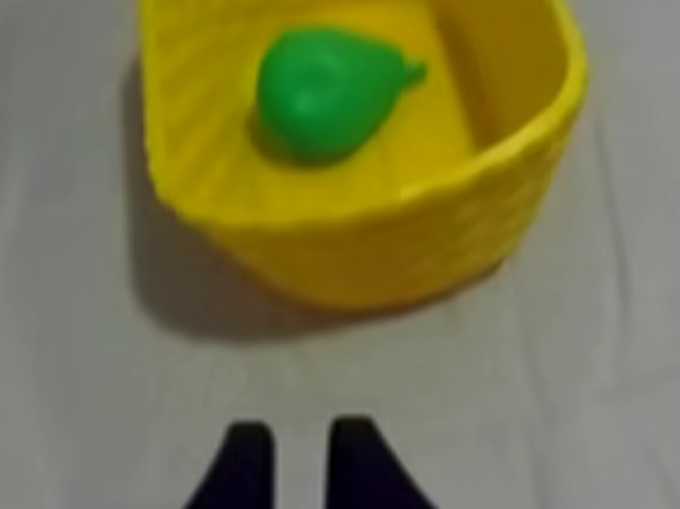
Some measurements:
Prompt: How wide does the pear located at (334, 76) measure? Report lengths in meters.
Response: roughly 0.070 m

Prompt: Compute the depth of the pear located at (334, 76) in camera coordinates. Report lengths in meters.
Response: roughly 0.462 m

